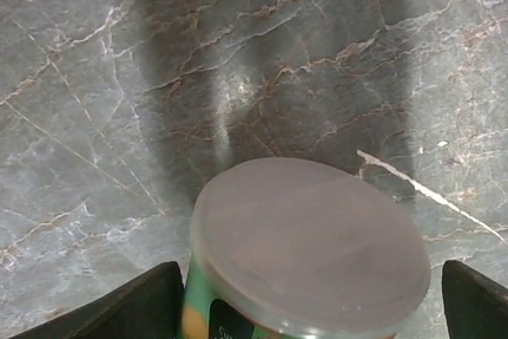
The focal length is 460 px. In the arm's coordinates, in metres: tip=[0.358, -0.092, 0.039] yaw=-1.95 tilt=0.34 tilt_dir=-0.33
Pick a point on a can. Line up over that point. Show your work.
Can: at (308, 275)
Going straight down, the gripper lands at: (309, 266)
Offset right in the image: about 0.001 m
Offset up in the image: about 0.023 m
Image right, in the arm's axes = (cos(yaw), sin(yaw)) = (cos(-1.95), sin(-1.95)) = (-0.370, -0.929)
Image up, in the arm's axes = (-sin(yaw), cos(yaw)) = (0.929, -0.370)
Move = offset right * image right + offset up * image up = 0.001 * (-0.370, -0.929) + 0.023 * (0.929, -0.370) = (0.021, -0.009) m
New position = tip + move = (0.358, -0.092) + (0.021, -0.009) = (0.379, -0.101) m
Length of the move = sqrt(0.021^2 + (-0.009)^2) = 0.023 m
Lined up to begin with (within 0.02 m)? 0.023 >= 0.02, so no
